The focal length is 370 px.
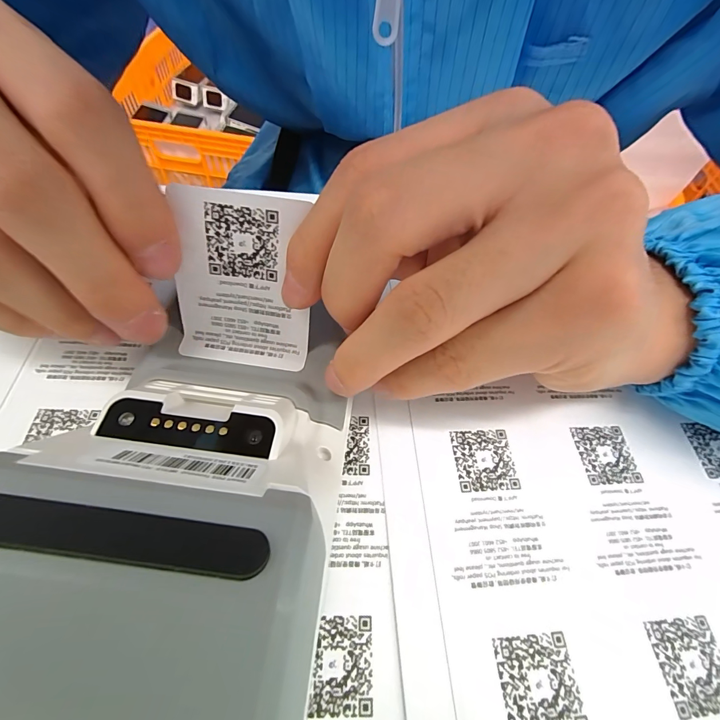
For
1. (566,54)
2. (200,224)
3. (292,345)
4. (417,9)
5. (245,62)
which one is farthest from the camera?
(245,62)

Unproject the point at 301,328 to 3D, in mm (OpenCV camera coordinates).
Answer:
(-20, -11, 128)

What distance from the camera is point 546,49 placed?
17.6 cm

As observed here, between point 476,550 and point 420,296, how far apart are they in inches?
3.38

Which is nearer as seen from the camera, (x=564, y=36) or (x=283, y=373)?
(x=283, y=373)

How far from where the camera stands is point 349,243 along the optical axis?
3.49 inches

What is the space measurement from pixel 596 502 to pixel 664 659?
0.044 meters

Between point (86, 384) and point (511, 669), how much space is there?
0.554 ft

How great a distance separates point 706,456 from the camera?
0.474 ft

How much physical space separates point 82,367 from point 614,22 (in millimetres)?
268

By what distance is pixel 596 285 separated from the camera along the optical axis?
0.263 ft

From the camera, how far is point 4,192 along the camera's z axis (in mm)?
83

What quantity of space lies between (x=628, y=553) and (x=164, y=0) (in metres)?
0.344

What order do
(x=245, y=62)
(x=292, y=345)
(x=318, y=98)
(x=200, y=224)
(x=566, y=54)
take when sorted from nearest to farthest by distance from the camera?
(x=200, y=224) → (x=292, y=345) → (x=566, y=54) → (x=318, y=98) → (x=245, y=62)

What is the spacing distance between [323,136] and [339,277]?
0.949 ft

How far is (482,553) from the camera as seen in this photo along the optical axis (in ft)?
0.389

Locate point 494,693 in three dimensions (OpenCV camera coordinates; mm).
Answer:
(36, 91, 100)

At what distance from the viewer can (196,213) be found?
0.363ft

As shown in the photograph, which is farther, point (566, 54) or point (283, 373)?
point (566, 54)

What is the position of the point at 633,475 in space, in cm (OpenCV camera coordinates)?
(10.2, 4.3, 13.8)

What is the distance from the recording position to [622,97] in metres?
0.198

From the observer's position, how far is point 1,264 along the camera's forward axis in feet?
0.309

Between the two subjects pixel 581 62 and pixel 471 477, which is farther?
pixel 581 62
